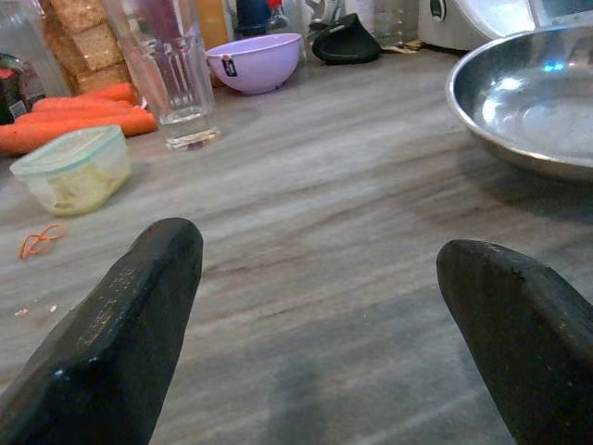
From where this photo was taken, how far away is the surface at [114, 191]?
306 mm
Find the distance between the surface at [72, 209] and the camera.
284 mm
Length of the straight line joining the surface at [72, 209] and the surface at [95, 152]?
46 mm
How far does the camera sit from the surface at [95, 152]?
288 mm
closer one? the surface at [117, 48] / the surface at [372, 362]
the surface at [372, 362]
